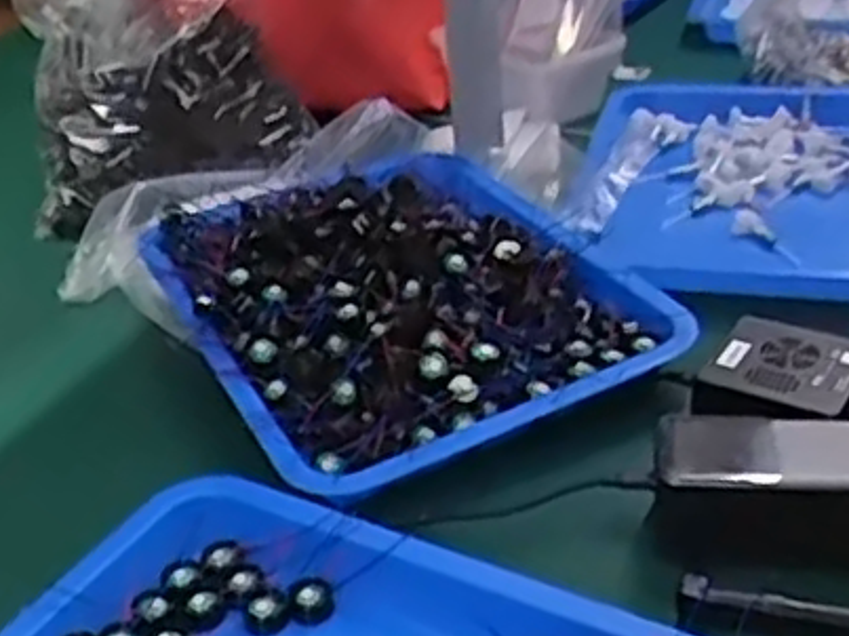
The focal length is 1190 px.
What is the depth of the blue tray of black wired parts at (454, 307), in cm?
75.8
